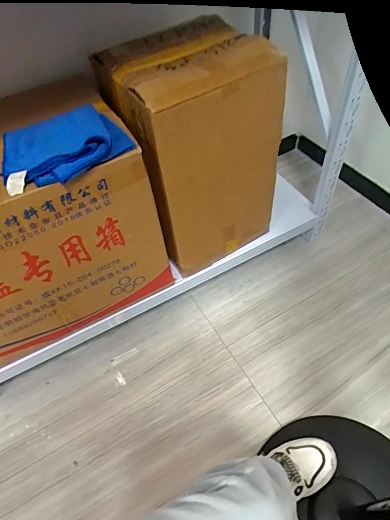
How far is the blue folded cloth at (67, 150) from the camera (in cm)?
62.5
